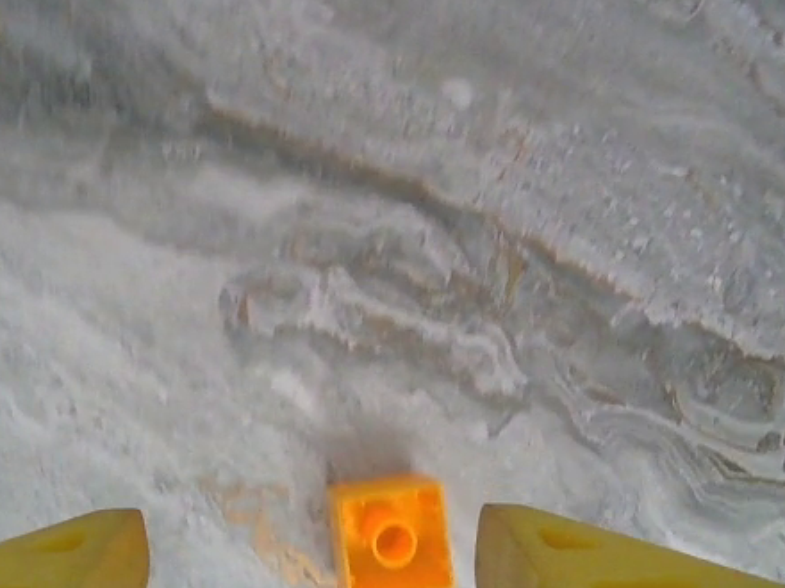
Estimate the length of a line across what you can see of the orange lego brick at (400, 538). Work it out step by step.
True size ~ 3.3 cm
Endpoints: (335, 547), (446, 533)
Apparent size = sqrt((446 - 335)**2 + (547 - 533)**2) = 112 px
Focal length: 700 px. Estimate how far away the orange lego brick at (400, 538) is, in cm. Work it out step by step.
Depth = focal length * true size / apparent size = 700 * 3.3 / 112 = 20.6 cm
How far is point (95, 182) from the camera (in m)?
0.22
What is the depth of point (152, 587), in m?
0.21
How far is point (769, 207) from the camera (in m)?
0.25
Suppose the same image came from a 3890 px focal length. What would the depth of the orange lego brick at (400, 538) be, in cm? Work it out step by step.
Depth = focal length * true size / apparent size = 3890 * 3.3 / 112 = 114.6 cm
